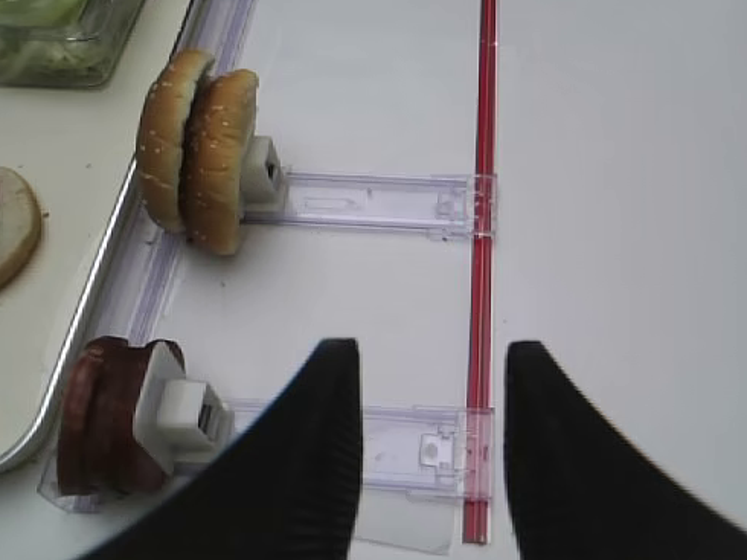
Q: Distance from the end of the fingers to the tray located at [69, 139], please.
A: 37.7 centimetres.
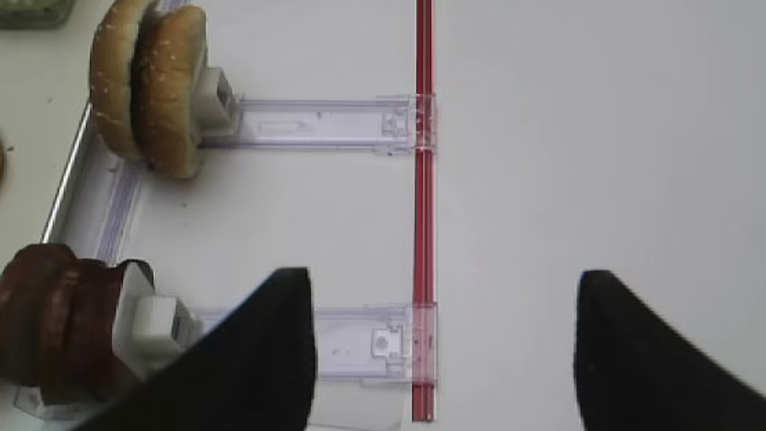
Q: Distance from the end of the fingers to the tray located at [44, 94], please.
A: 37.4 centimetres.
